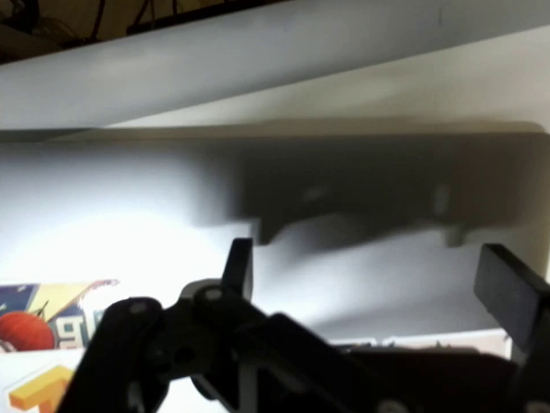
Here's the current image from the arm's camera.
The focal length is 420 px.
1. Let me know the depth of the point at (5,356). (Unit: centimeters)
Somewhere near 19.6cm.
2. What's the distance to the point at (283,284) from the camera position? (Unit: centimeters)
It's about 19.1cm away.
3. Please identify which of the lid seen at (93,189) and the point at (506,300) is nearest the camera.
The point at (506,300) is closest.
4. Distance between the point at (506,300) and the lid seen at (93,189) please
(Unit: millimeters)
Estimated: 164mm.
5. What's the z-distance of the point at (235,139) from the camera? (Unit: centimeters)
18.0cm.
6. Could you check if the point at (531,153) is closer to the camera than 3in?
No
